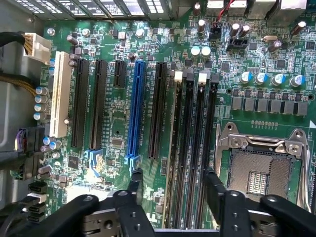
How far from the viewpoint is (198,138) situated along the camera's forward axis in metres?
0.177

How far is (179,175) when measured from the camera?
0.183 meters

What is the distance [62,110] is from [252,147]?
0.609 ft

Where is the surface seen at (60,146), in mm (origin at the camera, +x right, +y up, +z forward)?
(-106, -28, 210)

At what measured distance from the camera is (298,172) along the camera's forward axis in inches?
6.49

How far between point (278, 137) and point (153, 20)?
15.8 cm

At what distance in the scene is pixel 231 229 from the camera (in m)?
0.073

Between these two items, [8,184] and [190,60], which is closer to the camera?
[190,60]

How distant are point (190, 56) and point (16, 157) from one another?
17.3 centimetres

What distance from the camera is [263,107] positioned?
0.164m

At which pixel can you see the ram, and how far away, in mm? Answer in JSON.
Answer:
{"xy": [174, 148], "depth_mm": 183}

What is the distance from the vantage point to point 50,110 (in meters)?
0.211

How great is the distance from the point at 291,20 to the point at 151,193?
0.634 feet

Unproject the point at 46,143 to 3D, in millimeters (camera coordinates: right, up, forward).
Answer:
(-118, -24, 204)

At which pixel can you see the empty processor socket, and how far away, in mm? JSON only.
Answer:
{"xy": [261, 168], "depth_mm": 169}

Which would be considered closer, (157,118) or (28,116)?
(157,118)

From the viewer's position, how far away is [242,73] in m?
0.166

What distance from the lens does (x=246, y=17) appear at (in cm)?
16.9
